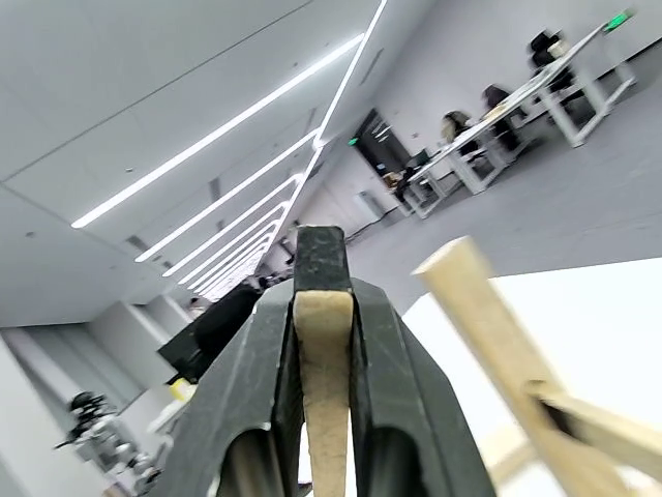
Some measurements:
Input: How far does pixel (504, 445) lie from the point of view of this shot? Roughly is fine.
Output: 305mm
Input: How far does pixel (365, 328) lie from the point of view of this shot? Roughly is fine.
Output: 68mm
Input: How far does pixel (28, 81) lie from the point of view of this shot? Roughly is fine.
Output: 1704mm
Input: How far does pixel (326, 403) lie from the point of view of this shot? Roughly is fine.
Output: 88mm
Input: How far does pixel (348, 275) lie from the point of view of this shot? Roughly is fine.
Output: 81mm
